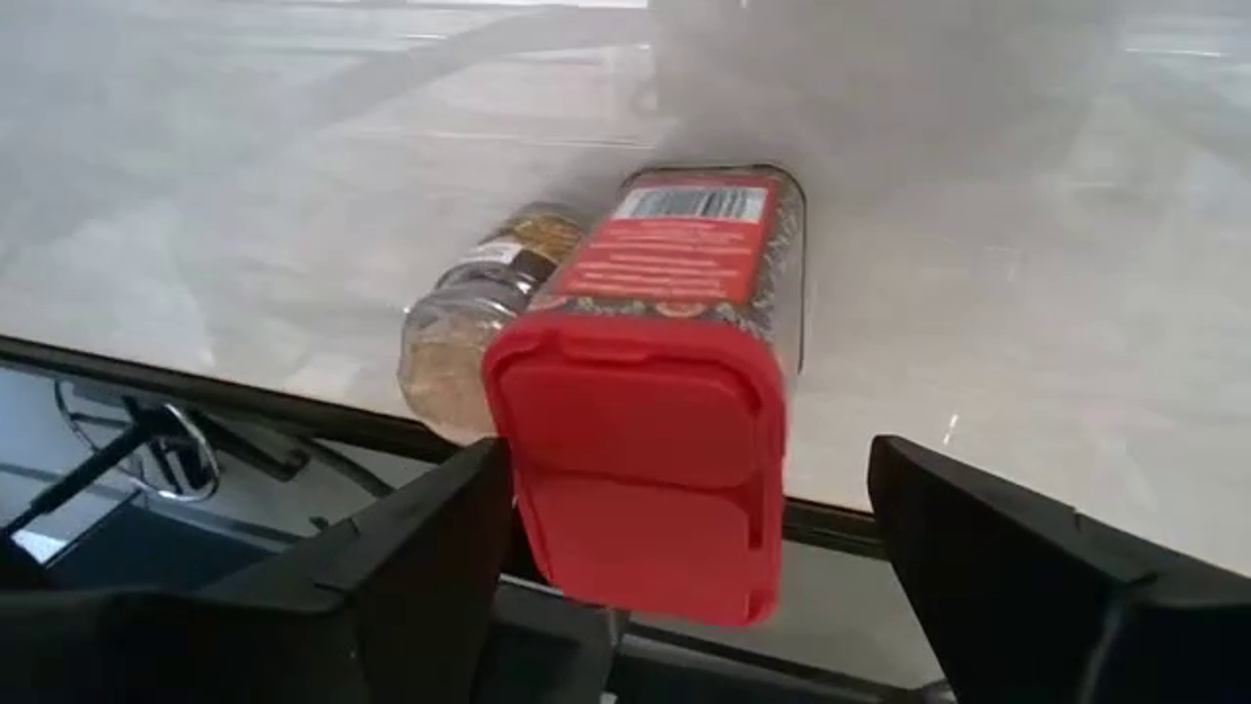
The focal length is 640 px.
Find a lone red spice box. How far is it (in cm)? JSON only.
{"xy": [651, 423], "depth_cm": 9.6}
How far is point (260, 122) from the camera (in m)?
0.183
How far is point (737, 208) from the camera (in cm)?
12.9
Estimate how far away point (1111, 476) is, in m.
0.178
